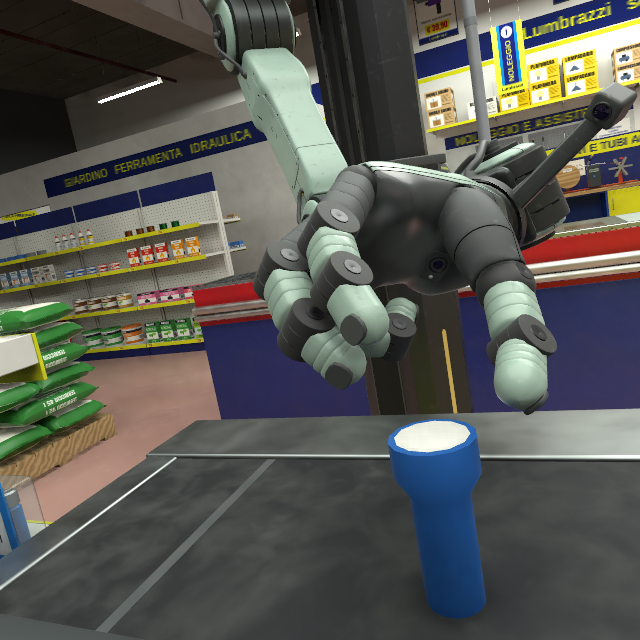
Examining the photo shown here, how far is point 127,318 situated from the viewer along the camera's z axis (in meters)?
6.40

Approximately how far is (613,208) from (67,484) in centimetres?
618.9

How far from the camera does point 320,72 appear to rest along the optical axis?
3.402 ft

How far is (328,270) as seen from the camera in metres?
0.20

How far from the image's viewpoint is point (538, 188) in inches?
13.43

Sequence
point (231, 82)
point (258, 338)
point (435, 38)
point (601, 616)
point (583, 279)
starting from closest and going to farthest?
point (601, 616), point (583, 279), point (258, 338), point (435, 38), point (231, 82)

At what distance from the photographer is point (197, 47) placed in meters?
9.82

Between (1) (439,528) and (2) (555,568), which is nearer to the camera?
(1) (439,528)

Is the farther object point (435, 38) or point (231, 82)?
point (231, 82)

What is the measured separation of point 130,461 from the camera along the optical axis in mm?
2911

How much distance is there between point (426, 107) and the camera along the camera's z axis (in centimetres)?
1069.3

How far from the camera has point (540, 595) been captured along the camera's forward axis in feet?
0.81

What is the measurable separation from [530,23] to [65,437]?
10.85 metres

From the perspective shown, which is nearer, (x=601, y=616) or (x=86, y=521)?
(x=601, y=616)

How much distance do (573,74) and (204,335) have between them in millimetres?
9773

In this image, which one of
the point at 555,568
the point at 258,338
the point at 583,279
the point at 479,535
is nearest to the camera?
the point at 555,568

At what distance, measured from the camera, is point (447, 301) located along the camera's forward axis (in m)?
0.95

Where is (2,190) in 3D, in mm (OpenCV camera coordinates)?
(-5477, -2234, 9300)

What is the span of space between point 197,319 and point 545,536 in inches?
96.11

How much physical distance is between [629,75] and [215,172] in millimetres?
7370

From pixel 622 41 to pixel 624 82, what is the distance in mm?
899

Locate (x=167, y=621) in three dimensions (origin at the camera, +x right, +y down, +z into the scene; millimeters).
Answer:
(-78, 154, 276)

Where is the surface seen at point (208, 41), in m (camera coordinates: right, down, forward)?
(-1.991, -4.973, 9.627)
